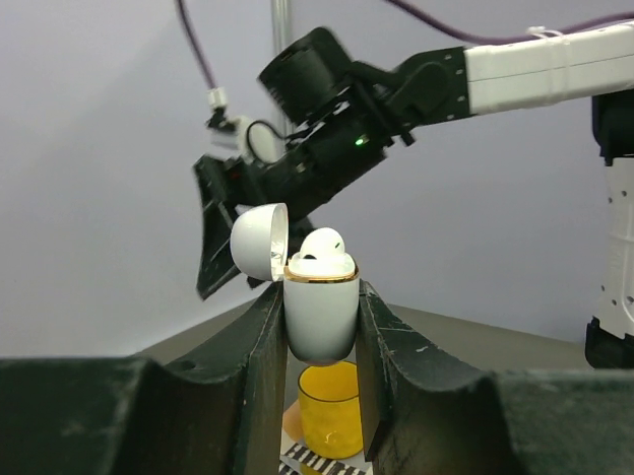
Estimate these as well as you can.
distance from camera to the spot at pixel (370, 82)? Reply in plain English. The spot at pixel (370, 82) sits about 32.1 cm away.
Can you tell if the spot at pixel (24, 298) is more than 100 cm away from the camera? no
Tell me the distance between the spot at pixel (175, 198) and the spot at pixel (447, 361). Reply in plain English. approx 82.2 cm
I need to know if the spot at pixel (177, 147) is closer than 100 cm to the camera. yes
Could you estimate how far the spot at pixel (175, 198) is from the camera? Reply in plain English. About 82.5 cm from the camera.
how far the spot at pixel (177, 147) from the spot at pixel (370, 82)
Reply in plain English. Around 60.0 cm, point to point.
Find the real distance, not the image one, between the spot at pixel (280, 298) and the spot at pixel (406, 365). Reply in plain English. Approximately 5.9 cm.
